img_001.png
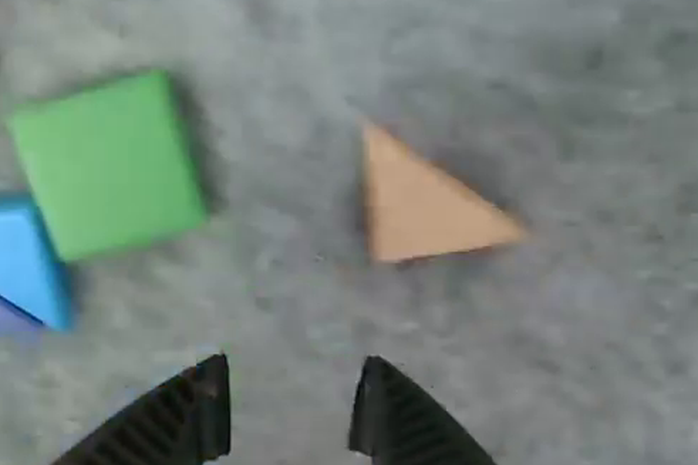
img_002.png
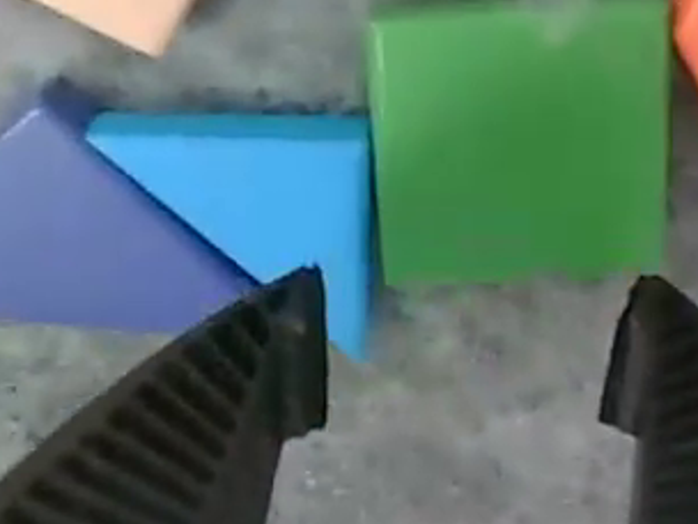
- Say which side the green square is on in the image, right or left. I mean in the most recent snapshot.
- right
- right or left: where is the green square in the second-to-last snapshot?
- left
